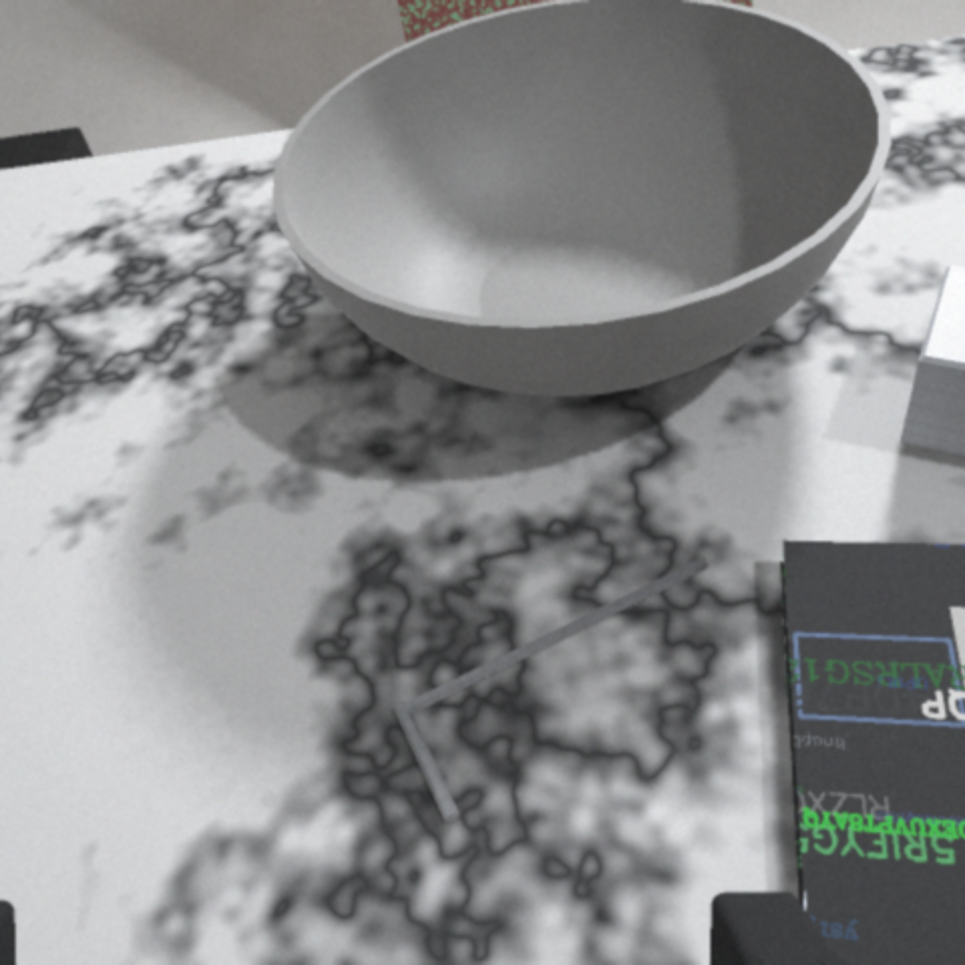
> Please report the distance between the fingertips and the hex key. Use centimeters.
13cm
> How far across, left or right, is the bowl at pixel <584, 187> from the jaws in centimeters?
Right by 5cm
> The gripper needs to line up with the spot at pixel <885, 117>; what side-to-side move does that take in centimeters?
Right by 12cm
> lateral delta fingertips to the spot at pixel <75, 779>
Use centimeters.
Left by 8cm
> How far forward of the tool tip is the bowl, along the tool axis in centimeters?
25cm
